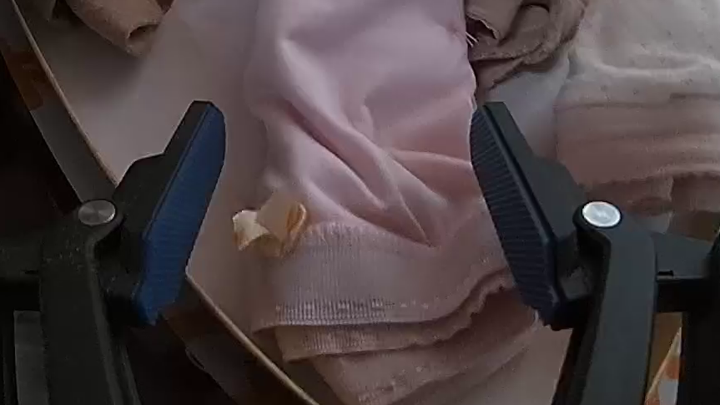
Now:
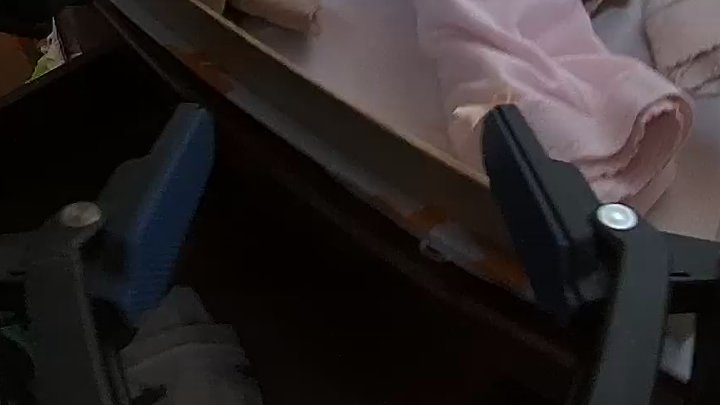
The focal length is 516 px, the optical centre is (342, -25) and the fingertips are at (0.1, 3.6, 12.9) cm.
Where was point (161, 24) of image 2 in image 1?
[0, 10]
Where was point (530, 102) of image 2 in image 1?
[332, 230]
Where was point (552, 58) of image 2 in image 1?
[397, 159]
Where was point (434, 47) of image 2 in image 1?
[256, 108]
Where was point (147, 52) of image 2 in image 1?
out of view
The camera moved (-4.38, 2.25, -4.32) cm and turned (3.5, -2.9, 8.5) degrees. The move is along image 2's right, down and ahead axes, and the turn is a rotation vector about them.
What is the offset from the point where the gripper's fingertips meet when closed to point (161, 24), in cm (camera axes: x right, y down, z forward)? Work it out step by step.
Match in image 1: (0, 10)
Lens distortion: too large to triangulate
Depth by eye: about 22.5 cm
Right of the camera: about -8.3 cm
Down from the camera: about 2.3 cm
Offset = (right, down, depth) - fingertips = (-8.3, 2.3, 22.5) - (0.1, 3.6, 12.9) = (-8.4, -1.3, 9.6) cm
Between the fingers? no
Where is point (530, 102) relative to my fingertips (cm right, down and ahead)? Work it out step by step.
Match in image 1: (332, 230)
Lens distortion: large, but it mostly cancels out here
With the camera's turn undone = (332, 230) rotated by (-3.5, 2.9, -8.5) degrees = (400, 268)
Parallax in y = 268 - 102 = 166 px
Pixels from centre = 268 - (-25) = 293 px
Depth = (focal length * move down - pixels from centre * move ahead) / parallax = (516 * 2.25 - 293 * (-4.32)) / 166 = (1161 - (-1265.76)) / 166 = 2426.76 / 166 = 14.6 cm
Right of the camera: about 5.7 cm
Down from the camera: about 3.9 cm
Offset = (right, down, depth) - fingertips = (5.7, 3.9, 14.6) - (0.1, 3.6, 12.9) = (5.6, 0.3, 1.7) cm
Between the fingers? no
